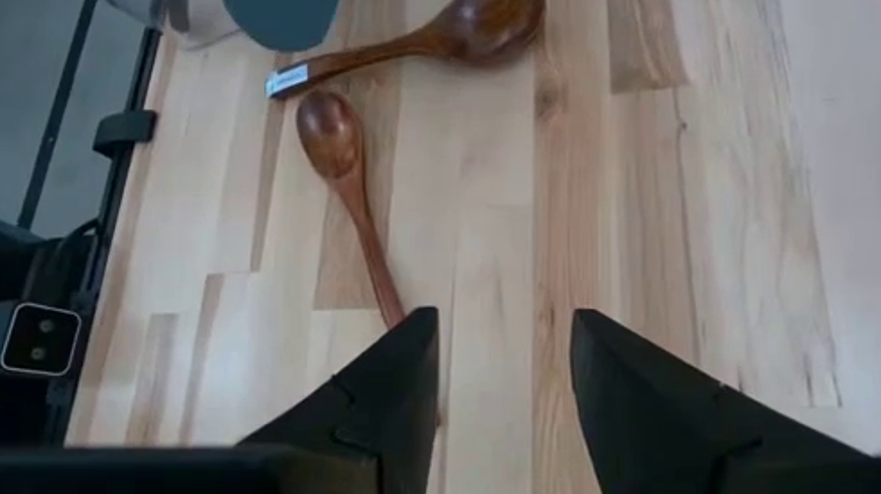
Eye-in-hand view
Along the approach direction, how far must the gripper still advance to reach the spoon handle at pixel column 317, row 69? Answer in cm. That'd be 31.2cm.
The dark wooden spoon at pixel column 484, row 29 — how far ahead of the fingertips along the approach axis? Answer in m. Something like 0.269m.
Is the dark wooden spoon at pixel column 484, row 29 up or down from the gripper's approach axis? Move up.
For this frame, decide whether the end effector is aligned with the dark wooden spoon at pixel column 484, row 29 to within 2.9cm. No.
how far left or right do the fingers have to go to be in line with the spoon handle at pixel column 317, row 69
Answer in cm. Approximately 10.2cm left.
